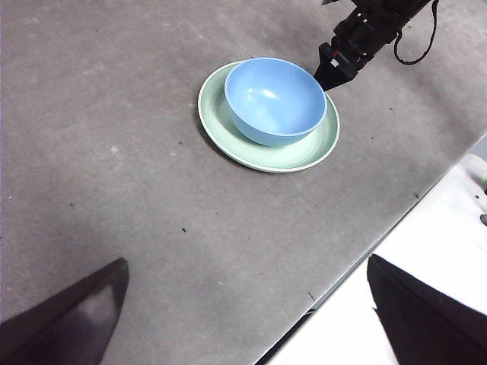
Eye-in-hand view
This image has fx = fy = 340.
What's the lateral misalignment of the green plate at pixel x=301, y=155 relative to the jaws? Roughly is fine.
3 in right
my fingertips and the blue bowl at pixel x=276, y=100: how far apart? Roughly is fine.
about 16 in
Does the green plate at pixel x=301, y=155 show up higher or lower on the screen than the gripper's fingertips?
higher
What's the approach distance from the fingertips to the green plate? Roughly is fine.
about 14 in
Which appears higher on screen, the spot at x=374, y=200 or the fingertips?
the spot at x=374, y=200
